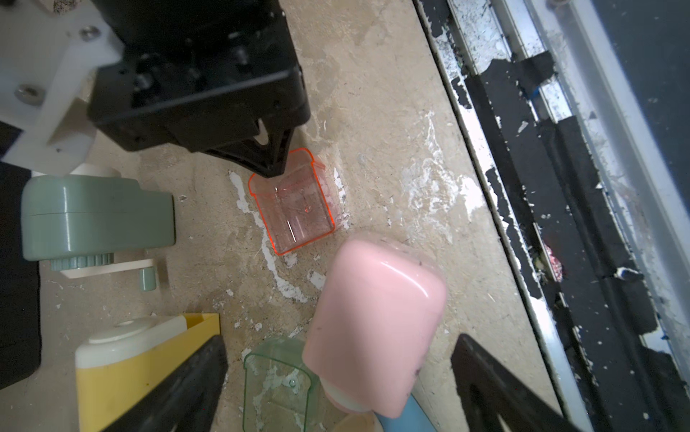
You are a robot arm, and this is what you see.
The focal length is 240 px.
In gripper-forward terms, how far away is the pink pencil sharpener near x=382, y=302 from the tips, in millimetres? 15
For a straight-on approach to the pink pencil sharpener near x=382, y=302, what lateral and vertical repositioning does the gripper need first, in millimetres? right 17 and up 8
